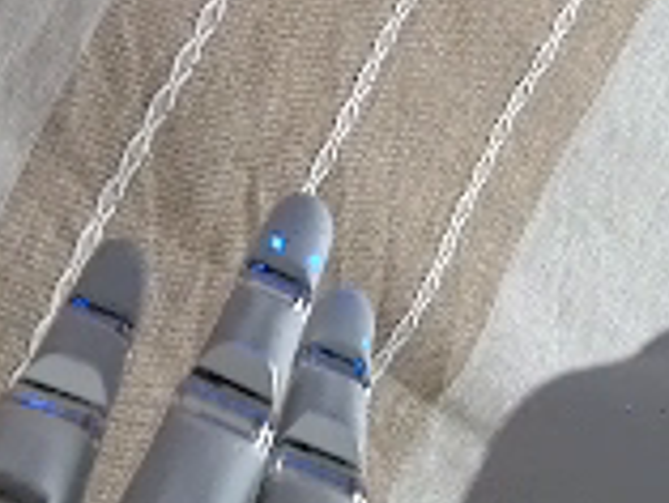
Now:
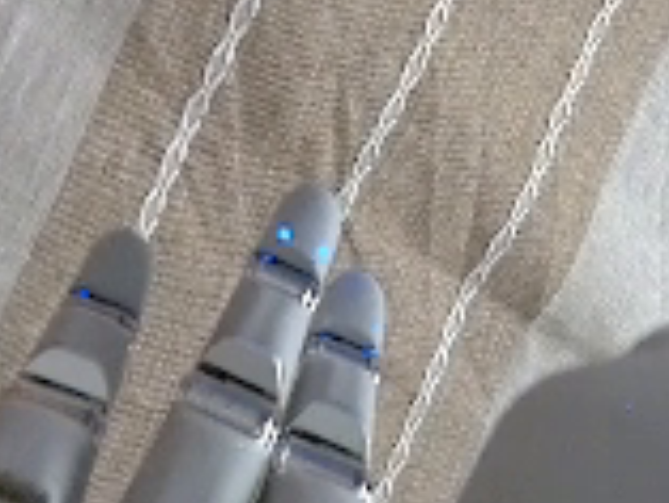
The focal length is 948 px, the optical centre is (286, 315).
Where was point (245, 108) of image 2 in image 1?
[159, 194]
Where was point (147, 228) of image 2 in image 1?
[60, 306]
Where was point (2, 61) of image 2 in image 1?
out of view
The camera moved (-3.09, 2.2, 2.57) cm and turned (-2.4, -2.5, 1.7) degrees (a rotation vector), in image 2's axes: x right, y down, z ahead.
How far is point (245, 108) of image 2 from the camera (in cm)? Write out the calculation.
In image 1: (159, 194)
Lens distortion: small, but non-square pixels can throw off triangulation
Depth by eye ≈ 56.8 cm
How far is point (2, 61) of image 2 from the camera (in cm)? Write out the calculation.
In image 1: out of view, so can't triangulate
Depth by eye ≈ 52.4 cm
